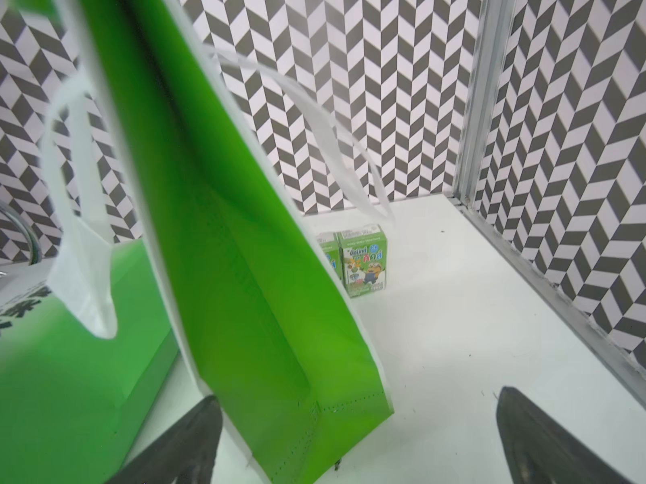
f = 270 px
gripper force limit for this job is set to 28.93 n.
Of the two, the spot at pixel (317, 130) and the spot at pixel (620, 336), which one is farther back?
spot at pixel (317, 130)
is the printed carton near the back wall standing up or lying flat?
standing upright
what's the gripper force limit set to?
the gripper force limit is 28.93 n.
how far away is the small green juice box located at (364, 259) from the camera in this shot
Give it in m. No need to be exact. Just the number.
0.30
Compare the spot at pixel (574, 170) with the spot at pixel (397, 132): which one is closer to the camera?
spot at pixel (574, 170)
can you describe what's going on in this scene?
a large bright green piece with white edges and white straps hangs in front of the camera over a white table, with another green and white item off to the left. small green cartons with cartoon-style printing sit toward the back. the walls behind have a black, grey and white geometric pattern, and two dark gripper fingers show at the bottom.
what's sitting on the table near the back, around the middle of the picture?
small green printed cartons
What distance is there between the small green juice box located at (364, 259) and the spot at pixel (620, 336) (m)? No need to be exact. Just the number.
0.26
